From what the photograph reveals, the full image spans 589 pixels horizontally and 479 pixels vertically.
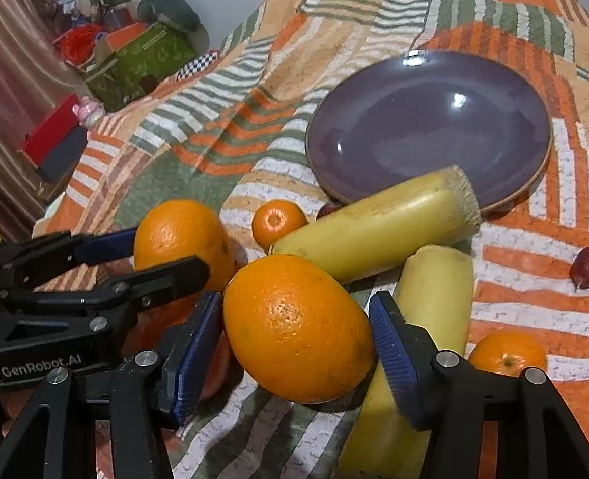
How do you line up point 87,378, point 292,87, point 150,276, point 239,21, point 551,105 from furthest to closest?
point 239,21 → point 292,87 → point 551,105 → point 150,276 → point 87,378

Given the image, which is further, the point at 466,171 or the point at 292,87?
the point at 292,87

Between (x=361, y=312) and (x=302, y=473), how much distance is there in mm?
77

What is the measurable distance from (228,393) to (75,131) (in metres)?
1.069

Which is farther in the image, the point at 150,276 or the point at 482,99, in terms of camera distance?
the point at 482,99

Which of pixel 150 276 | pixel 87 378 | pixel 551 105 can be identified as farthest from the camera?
pixel 551 105

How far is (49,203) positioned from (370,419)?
112.3cm

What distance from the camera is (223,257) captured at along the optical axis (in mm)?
171

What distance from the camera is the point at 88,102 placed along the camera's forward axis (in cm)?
76.7

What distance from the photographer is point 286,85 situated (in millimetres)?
331

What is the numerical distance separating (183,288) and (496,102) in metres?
0.253

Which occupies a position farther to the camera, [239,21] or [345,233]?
[239,21]

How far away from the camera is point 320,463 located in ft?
0.361

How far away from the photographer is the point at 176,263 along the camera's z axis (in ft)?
0.457

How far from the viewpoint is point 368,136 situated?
23.7cm

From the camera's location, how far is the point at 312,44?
35.0 cm

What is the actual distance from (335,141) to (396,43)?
193 millimetres

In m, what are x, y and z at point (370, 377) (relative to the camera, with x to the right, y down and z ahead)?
(0.034, 0.063, 0.129)

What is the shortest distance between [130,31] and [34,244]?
1.499 m

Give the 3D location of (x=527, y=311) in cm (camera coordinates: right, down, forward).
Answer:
(11.5, 3.8, 12.2)

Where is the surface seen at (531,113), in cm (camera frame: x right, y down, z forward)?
(17.4, -8.8, 16.7)

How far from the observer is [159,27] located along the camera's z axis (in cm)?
120.5

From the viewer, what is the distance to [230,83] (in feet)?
1.337
